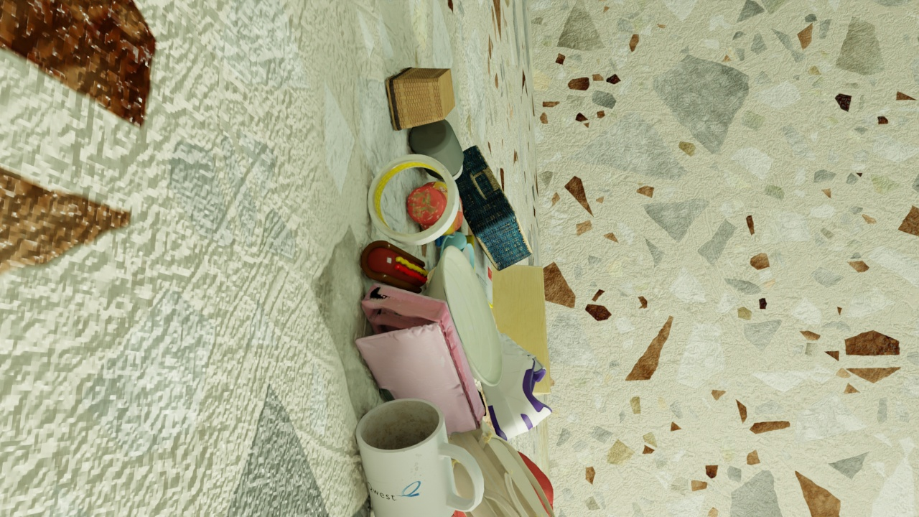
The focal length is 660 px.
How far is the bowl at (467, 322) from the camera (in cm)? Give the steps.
Edge pixels: (437, 263), (500, 377)
Actual size ≈ 15.8 cm
Size in pixels = √((500 - 437)² + (377 - 263)²) = 130 px
Depth = focal length · actual size / size in pixels = 660 · 15.8 / 130 = 80.2 cm
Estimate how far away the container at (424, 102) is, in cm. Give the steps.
Edge pixels: (387, 98), (454, 98)
Actual size ≈ 8.3 cm
Size in pixels = 454 - 387 = 67 px
Depth = focal length · actual size / size in pixels = 660 · 8.3 / 67 = 81.8 cm
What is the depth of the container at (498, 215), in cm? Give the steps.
Edge pixels: (463, 152), (518, 262)
Actual size ≈ 20.2 cm
Size in pixels = √((518 - 463)² + (262 - 152)²) = 123 px
Depth = focal length · actual size / size in pixels = 660 · 20.2 / 123 = 108.4 cm
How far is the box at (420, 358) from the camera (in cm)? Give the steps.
Edge pixels: (394, 287), (449, 432)
Actual size ≈ 16.6 cm
Size in pixels = √((449 - 394)² + (432 - 287)²) = 155 px
Depth = focal length · actual size / size in pixels = 660 · 16.6 / 155 = 70.7 cm
